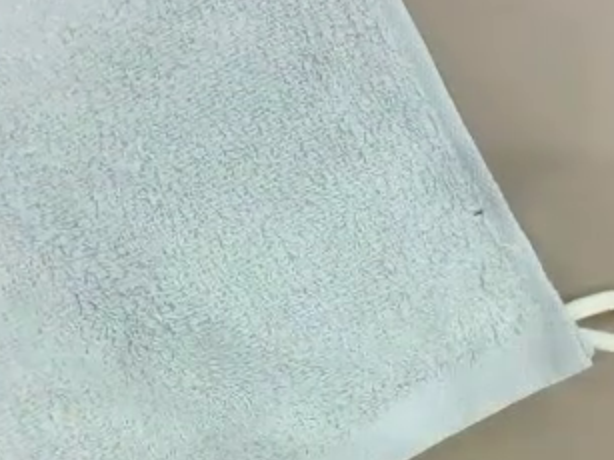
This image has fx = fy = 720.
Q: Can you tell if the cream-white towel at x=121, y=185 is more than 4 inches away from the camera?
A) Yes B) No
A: A
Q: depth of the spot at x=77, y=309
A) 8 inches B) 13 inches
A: A
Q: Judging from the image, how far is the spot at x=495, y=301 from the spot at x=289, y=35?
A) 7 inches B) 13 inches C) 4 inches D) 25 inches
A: C
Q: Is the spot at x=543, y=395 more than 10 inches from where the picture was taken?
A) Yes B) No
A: B
